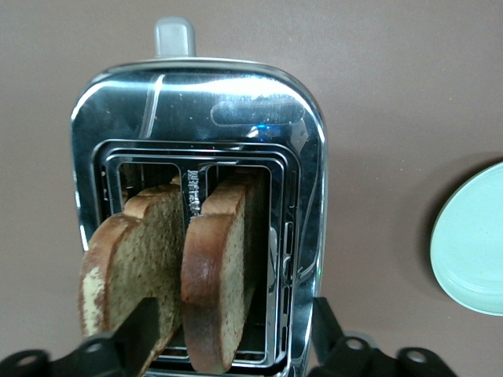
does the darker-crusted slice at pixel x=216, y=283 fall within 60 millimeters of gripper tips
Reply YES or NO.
YES
